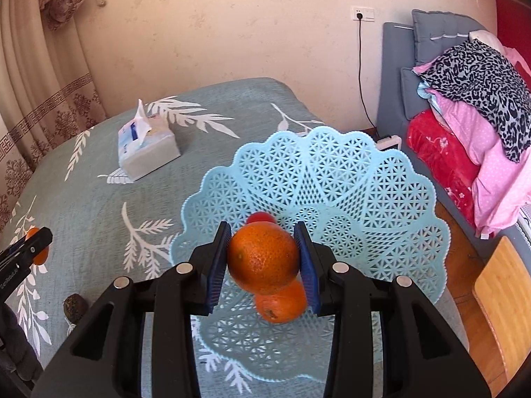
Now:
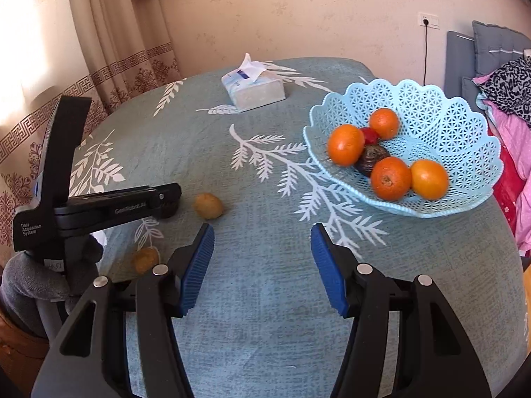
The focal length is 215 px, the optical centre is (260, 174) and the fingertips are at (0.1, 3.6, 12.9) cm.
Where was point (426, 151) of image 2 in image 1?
[345, 228]
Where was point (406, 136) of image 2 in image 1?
[319, 205]
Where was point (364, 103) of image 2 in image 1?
[261, 168]
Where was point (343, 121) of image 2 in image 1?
[232, 203]
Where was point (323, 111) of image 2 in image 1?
[201, 200]
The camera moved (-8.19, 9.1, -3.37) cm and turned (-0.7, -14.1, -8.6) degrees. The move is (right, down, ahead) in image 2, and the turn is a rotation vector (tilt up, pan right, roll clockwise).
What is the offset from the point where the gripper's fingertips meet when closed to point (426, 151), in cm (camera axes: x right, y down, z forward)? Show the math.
Match in image 1: (345, 228)
Lens distortion: too large to triangulate
Depth ≈ 19.7 cm
Right of the camera ≈ 19.6 cm
Down from the camera ≈ -2.7 cm
From the fingertips = (right, down, depth) - fingertips = (19.6, -2.7, 19.7) - (0.1, 3.6, 12.9) = (19.5, -6.3, 6.8) cm
Between the fingers? no
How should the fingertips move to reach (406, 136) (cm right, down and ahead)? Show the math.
Match in image 1: (319, 205)
Lens distortion: too large to triangulate
Depth ≈ 22.5 cm
Right of the camera ≈ 18.6 cm
Down from the camera ≈ -4.9 cm
From the fingertips = (right, down, depth) - fingertips = (18.6, -4.9, 22.5) - (0.1, 3.6, 12.9) = (18.5, -8.5, 9.6) cm
Between the fingers? no
